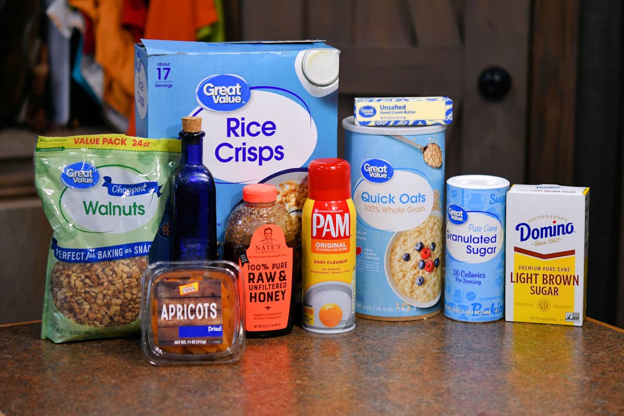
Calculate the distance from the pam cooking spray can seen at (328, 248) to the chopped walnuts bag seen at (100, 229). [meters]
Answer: ~0.27 m
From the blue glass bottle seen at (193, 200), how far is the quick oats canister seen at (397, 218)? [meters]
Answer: ~0.25 m
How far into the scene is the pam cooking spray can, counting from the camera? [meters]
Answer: ~1.39 m
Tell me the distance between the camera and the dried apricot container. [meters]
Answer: ~1.33 m
